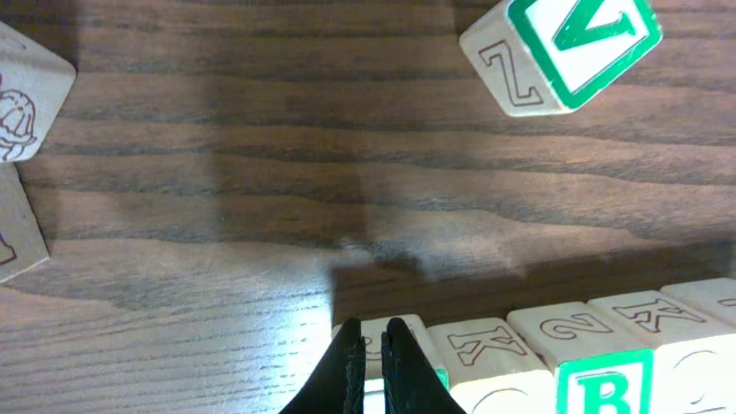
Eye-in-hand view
dist the surface at 23,335 to the surface at 181,29 (centimeters): 10.2
the surface at 181,29 depth (centimeters): 10.1
sensor-to-surface at 328,129 distance (centimeters): 11.1
range to the surface at 515,154 (centimeters): 12.0
the surface at 207,38 depth (centimeters): 10.2
the surface at 254,282 camera distance (centimeters): 11.7
real distance the surface at 328,129 to the surface at 207,38 (centimeters): 4.1
